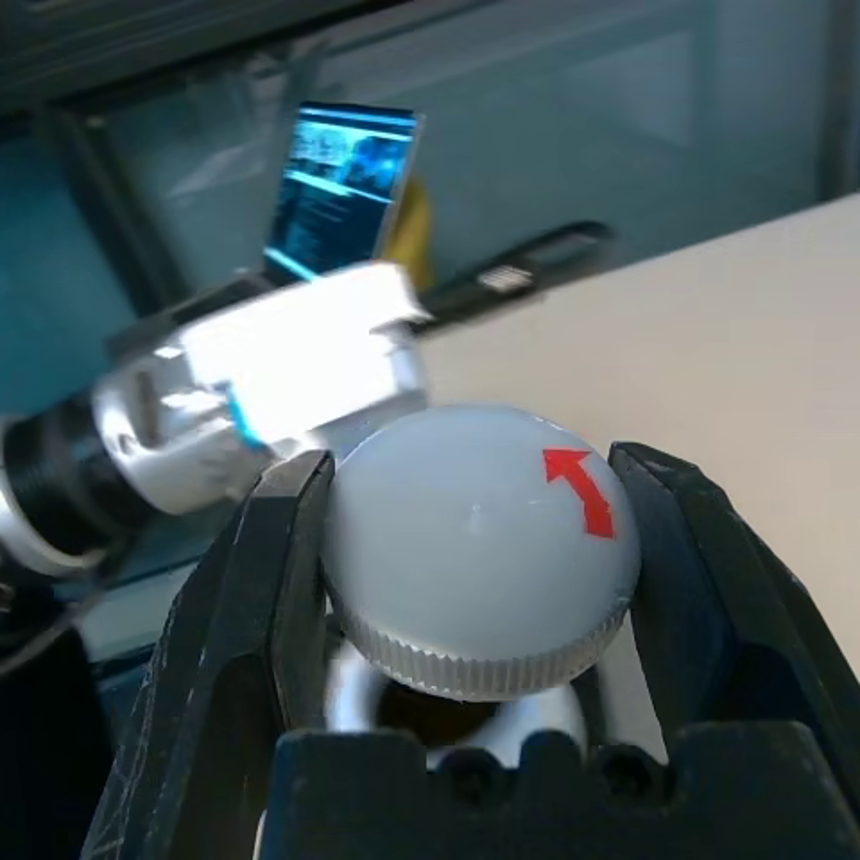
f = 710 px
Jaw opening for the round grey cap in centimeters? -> It's about 4.8 cm across.
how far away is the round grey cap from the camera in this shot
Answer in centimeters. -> Around 10.6 cm.
